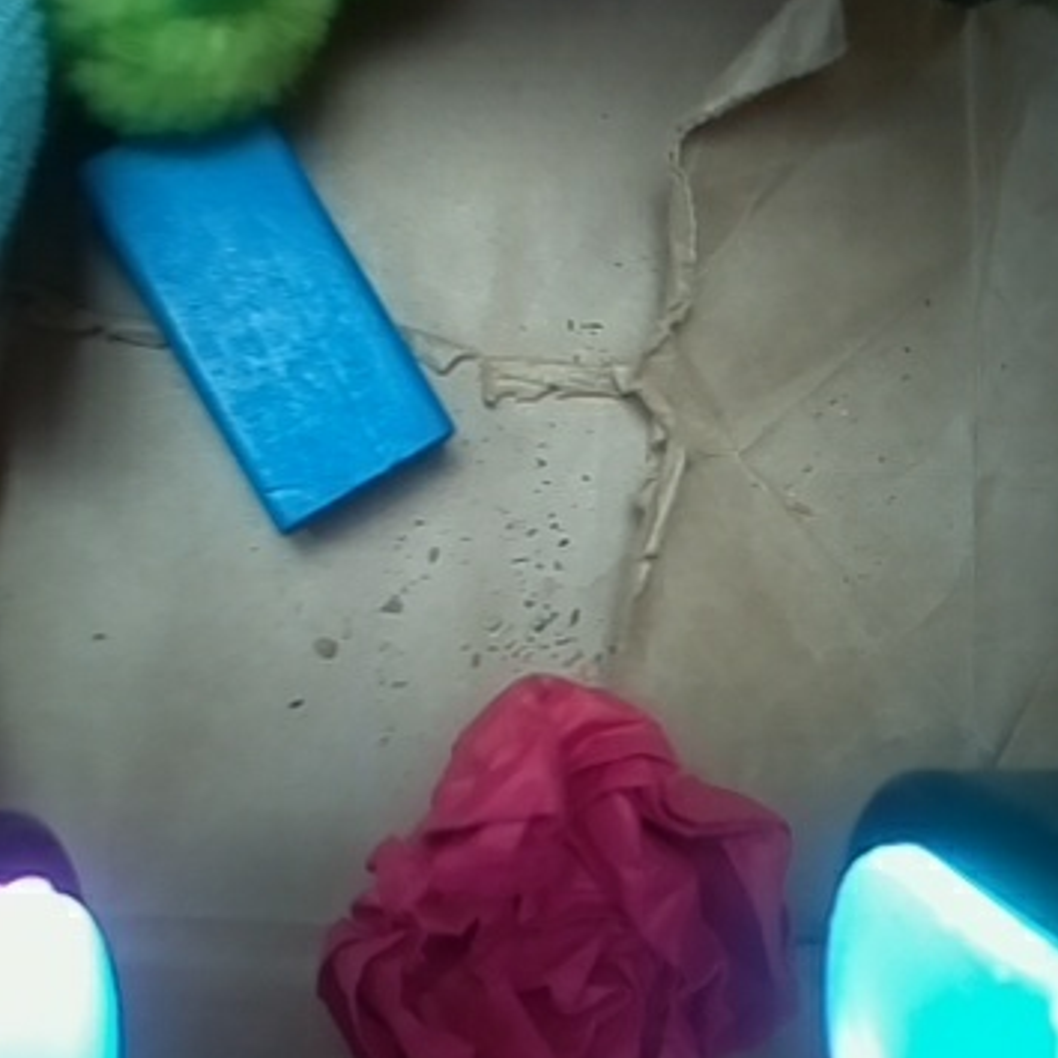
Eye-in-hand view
12 millimeters wide hole, the blue block near [306, 375] pass or not
(1) No
(2) Yes
(1)

Please tell me how long the blue block near [306, 375] is.
(1) 58 millimeters
(2) 97 millimeters
(1)

In this picture, how far from the camera is the blue block near [306, 375]?
(1) 261 millimeters
(2) 143 millimeters
(2)

